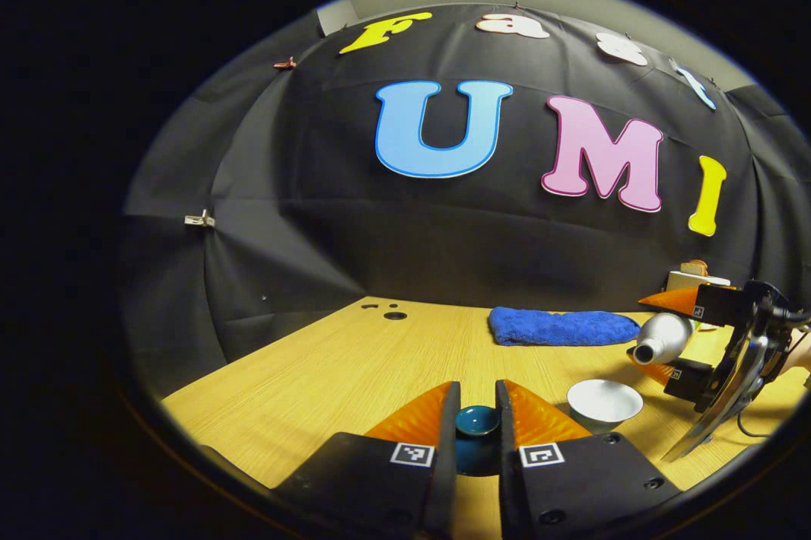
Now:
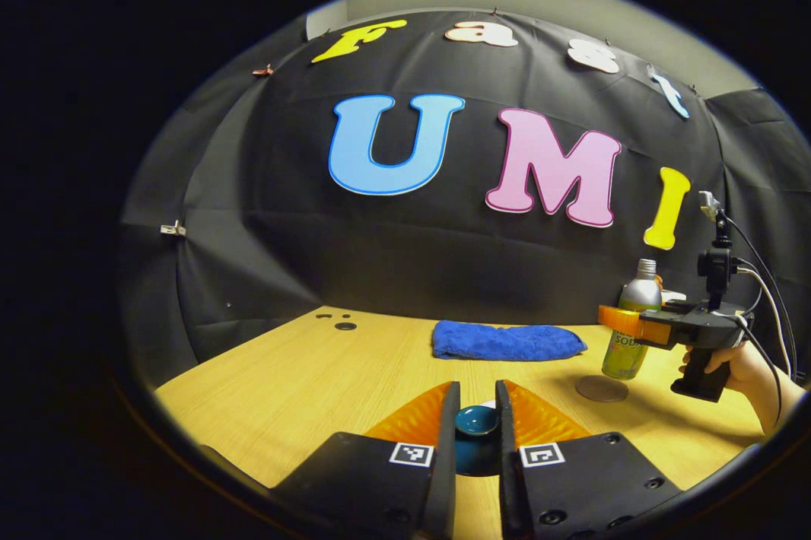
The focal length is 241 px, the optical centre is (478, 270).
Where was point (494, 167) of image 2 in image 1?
[547, 151]
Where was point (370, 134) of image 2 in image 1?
[419, 118]
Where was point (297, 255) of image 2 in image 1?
[341, 243]
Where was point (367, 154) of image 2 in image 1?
[417, 138]
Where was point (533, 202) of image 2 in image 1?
[587, 186]
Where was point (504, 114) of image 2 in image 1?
[552, 101]
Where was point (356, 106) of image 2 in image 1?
[400, 91]
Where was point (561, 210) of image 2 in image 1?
[614, 194]
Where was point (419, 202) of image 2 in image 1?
[473, 186]
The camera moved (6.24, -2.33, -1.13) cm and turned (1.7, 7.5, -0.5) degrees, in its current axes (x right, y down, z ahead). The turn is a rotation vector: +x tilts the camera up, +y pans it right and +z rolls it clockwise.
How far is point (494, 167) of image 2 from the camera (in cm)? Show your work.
In image 1: (547, 151)
Lens distortion: too large to triangulate
Estimated depth ≈ 52.6 cm
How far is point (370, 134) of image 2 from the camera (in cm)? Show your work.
In image 1: (419, 118)
Lens distortion: too large to triangulate
Estimated depth ≈ 44.0 cm
